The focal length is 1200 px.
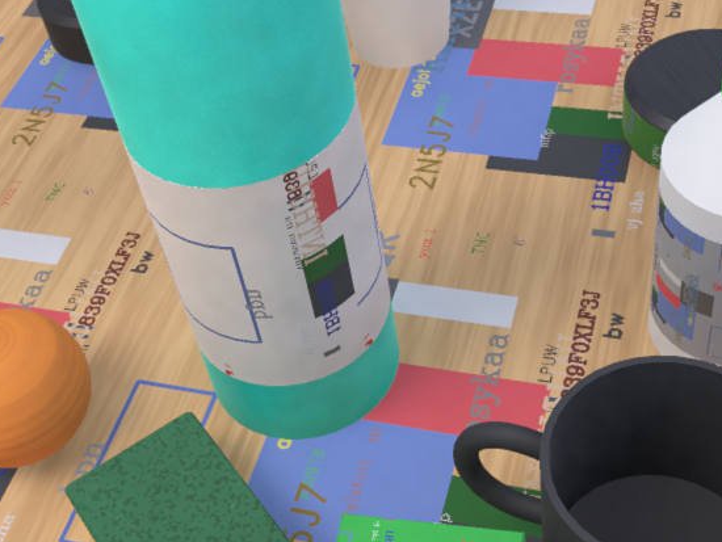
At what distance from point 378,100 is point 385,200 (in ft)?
0.262

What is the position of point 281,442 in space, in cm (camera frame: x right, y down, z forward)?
(-3.5, 7.6, 52.9)

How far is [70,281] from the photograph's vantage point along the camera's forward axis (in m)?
0.612

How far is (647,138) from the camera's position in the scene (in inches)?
23.56

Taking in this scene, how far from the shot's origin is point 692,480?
485 millimetres

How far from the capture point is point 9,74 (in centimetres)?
73.7

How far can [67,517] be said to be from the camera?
0.517 metres

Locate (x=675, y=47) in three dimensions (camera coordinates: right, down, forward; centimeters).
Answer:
(16.1, -11.4, 61.9)

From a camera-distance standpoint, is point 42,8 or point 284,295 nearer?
point 284,295

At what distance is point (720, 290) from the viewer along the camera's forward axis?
476 mm

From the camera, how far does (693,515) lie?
18.77 inches

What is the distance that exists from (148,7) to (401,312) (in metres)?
0.246

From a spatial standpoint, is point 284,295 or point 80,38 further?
point 80,38

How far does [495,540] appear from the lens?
0.407 metres

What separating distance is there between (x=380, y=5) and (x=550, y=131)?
0.115m

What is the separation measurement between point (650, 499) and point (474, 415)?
0.275 ft
